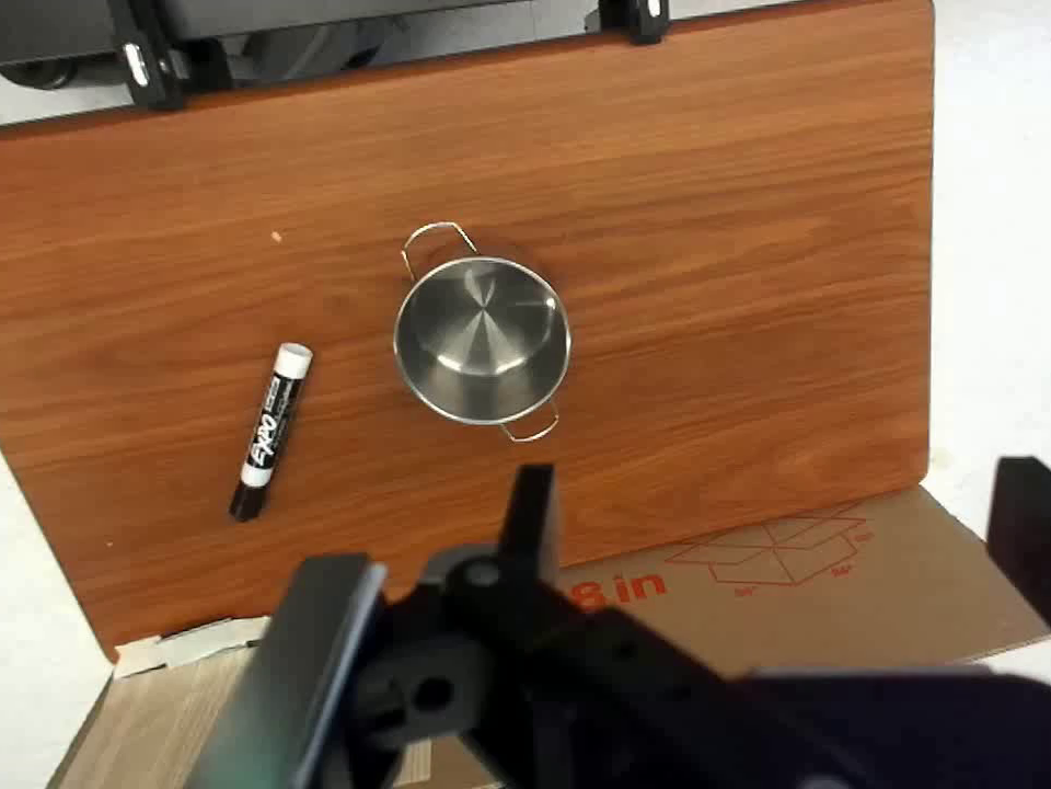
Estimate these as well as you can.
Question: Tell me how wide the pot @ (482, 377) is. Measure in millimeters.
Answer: 100 millimeters

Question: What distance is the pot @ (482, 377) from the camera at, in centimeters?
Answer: 48.9 centimeters

